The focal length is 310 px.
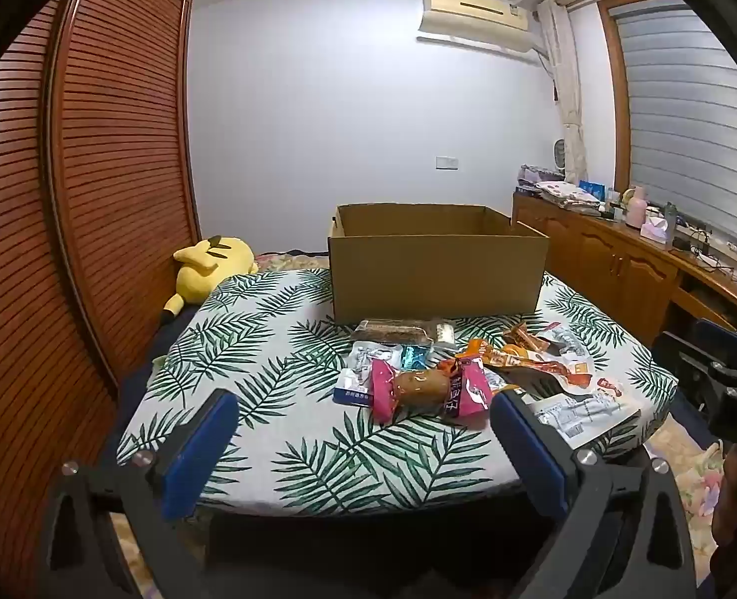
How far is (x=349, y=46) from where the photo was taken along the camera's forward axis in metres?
1.582

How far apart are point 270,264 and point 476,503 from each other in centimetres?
131.6

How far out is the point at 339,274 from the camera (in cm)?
37.6

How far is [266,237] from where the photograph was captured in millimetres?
2156

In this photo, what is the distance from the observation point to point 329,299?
48.5 centimetres

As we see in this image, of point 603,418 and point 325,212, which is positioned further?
point 325,212

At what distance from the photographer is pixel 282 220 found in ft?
6.949

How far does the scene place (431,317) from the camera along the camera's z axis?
41.5 cm

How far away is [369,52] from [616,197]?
75.40 inches

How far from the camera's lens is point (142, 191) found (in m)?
0.727

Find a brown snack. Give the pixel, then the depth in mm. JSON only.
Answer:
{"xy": [420, 389], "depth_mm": 261}

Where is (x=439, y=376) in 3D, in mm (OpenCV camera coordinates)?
(65, 71, 270)

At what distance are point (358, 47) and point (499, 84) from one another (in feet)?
3.591

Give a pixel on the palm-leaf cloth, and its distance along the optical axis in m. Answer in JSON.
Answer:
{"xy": [267, 351], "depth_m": 0.357}

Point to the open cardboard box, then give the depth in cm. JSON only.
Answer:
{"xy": [437, 271], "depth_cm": 38.1}

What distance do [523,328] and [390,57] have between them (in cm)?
216.3

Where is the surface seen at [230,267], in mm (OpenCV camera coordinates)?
(-507, -118, 1044)

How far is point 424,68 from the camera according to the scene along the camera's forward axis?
170.0 centimetres

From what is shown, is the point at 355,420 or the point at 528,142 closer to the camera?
the point at 355,420

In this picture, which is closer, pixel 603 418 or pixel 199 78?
pixel 603 418
